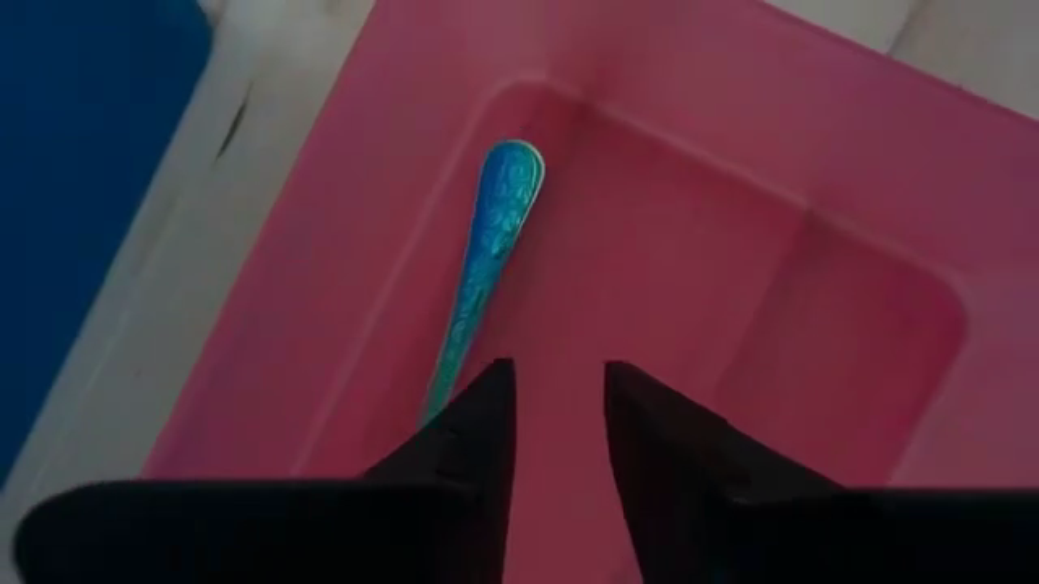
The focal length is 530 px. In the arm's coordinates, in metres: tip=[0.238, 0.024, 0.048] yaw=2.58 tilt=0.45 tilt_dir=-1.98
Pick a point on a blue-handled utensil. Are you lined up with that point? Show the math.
Blue-handled utensil: at (486, 244)
Spot straight below the gripper: (569, 373)
Offset right in the picture ≈ -0.026 m
Offset up in the picture ≈ 0.041 m
Picture right, in the arm's axes = (cos(yaw), sin(yaw)) = (cos(2.58), sin(2.58)) = (-0.846, 0.533)
Picture up, in the arm's axes = (-sin(yaw), cos(yaw)) = (-0.533, -0.846)
Move = offset right × picture right + offset up × picture up = -0.026 × (-0.846, 0.533) + 0.041 × (-0.533, -0.846) = (0.000, -0.049) m
New position = tip + move = (0.238, 0.024) + (0.000, -0.049) = (0.238, -0.025) m
Distance to move = √(0.000² + (-0.049)²) = 0.049 m
Lined up (within 0.02 m)? 0.049 ≥ 0.02, so no
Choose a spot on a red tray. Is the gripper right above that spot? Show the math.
Red tray: at (844, 146)
Spot straight below the gripper: (569, 373)
Offset right in the picture ≈ 0.089 m
Offset up in the picture ≈ 0.071 m
Picture right, in the arm's axes = (cos(yaw), sin(yaw)) = (cos(2.58), sin(2.58)) = (-0.846, 0.533)
Picture up, in the arm's axes = (-sin(yaw), cos(yaw)) = (-0.533, -0.846)
Move = offset right × picture right + offset up × picture up = 0.089 × (-0.846, 0.533) + 0.071 × (-0.533, -0.846) = (-0.113, -0.013) m
New position = tip + move = (0.238, 0.024) + (-0.113, -0.013) = (0.125, 0.011) m
Distance to move = √((-0.113)² + (-0.013)²) = 0.114 m
Lined up (within 0.02 m)? 0.114 ≥ 0.02, so no
